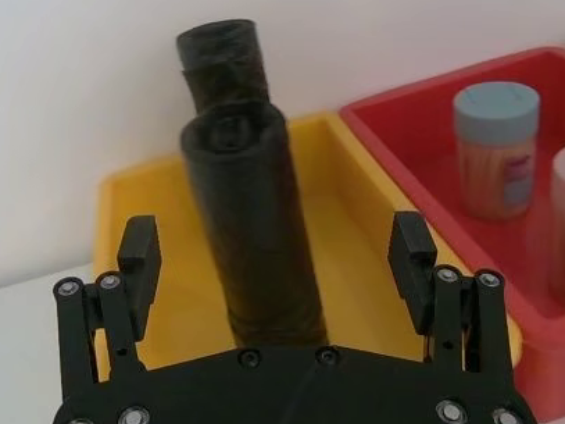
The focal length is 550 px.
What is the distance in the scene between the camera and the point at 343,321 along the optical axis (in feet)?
1.065

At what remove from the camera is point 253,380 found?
4.54 inches

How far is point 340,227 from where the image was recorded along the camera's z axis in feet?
1.280

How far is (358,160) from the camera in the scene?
0.339 metres

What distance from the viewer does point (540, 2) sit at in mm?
415

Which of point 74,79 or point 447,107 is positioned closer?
point 74,79

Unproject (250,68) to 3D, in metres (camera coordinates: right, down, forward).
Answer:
(-0.018, -0.078, 0.294)

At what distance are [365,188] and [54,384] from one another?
0.219 meters

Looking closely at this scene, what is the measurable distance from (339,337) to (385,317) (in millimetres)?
30

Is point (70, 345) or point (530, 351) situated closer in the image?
point (70, 345)

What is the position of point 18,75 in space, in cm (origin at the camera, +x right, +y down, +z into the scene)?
(-17.4, -8.9, 34.6)

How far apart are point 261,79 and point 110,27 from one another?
12.0 centimetres

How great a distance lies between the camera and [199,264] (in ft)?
1.258

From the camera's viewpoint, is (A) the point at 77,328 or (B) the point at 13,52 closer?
(A) the point at 77,328

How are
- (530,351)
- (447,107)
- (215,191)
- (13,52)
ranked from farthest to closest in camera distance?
(447,107), (13,52), (530,351), (215,191)

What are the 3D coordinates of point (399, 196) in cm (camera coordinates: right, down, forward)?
(6.3, -0.9, 30.1)

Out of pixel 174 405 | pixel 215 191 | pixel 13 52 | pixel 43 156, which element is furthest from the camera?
pixel 43 156

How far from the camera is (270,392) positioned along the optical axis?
0.370ft

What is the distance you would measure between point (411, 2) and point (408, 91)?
6.4cm

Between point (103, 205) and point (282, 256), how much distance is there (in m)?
0.187

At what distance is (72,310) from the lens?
0.145m

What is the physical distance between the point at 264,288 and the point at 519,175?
8.17 inches

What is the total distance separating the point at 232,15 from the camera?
36.4cm
